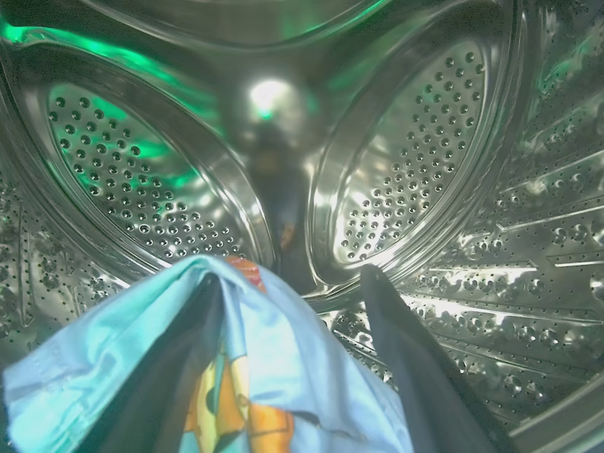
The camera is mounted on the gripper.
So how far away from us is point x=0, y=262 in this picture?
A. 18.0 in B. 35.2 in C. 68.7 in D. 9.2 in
D
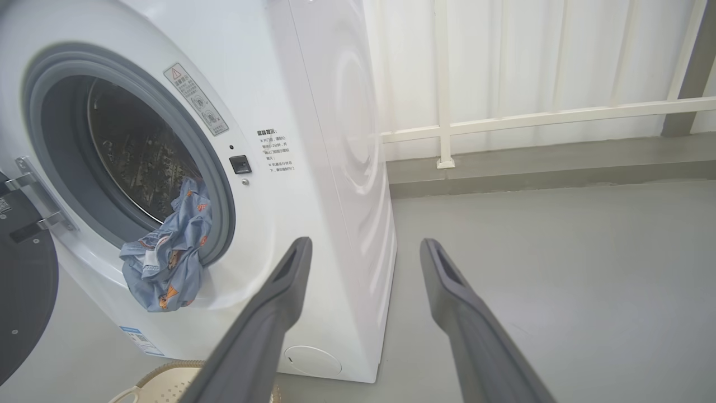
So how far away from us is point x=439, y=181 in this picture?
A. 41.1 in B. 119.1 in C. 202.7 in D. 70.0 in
A
